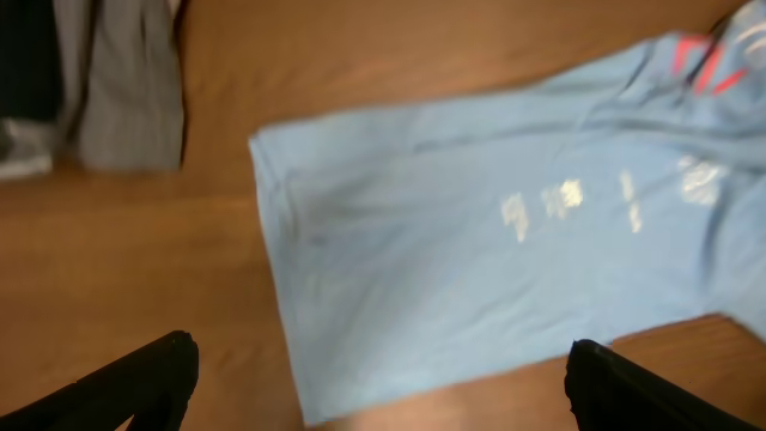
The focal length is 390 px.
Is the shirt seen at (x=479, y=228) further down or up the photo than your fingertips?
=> In the photo, the shirt seen at (x=479, y=228) appears further up.
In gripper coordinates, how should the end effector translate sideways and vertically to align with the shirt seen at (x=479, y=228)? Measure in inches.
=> Shift 4 in right and 5 in down.
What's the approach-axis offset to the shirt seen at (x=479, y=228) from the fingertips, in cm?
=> 29 cm along the approach axis.
